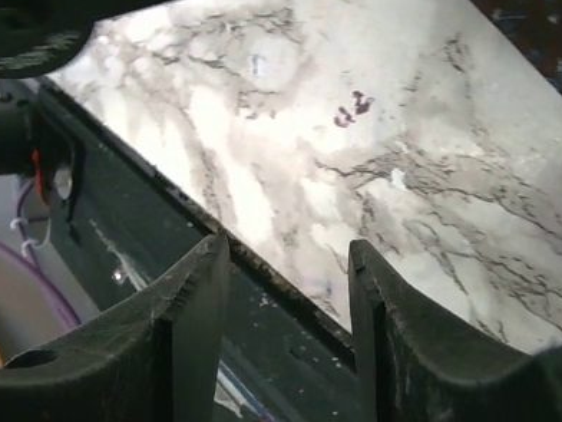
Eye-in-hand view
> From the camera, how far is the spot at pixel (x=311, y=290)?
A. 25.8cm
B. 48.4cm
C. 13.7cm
A
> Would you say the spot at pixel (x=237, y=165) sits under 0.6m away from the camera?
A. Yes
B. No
A
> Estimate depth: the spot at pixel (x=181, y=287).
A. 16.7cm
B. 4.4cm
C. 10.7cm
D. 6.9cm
C
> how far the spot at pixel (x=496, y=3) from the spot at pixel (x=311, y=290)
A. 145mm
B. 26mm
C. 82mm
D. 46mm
A
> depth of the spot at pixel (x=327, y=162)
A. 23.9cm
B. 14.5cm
A
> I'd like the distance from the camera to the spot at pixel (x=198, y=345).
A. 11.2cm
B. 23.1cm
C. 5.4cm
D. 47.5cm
A
